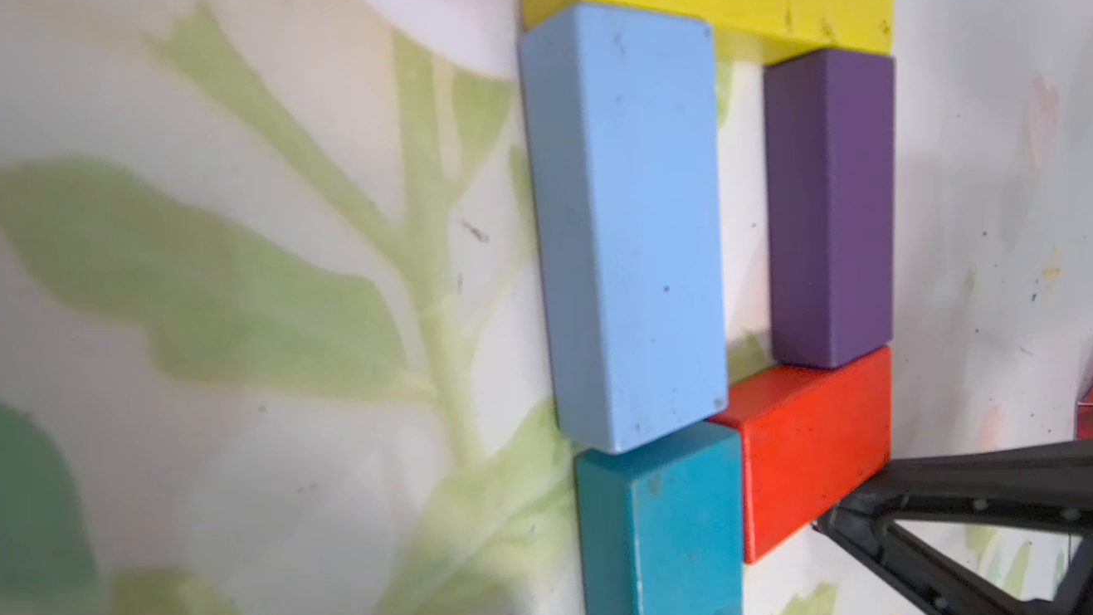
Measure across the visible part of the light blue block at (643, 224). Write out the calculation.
Actual size ~ 3.1 cm
Opposite edges: (538, 229), (718, 222)
Size in the image = sqrt((718 - 538)**2 + (229 - 222)**2) = 180 px
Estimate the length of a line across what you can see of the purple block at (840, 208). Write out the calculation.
Actual size ~ 3.0 cm
Opposite edges: (768, 208), (892, 208)
Size in the image = 892 - 768 = 124 px
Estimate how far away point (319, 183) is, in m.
0.07
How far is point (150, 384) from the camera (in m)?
0.06
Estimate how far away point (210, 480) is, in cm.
6.9
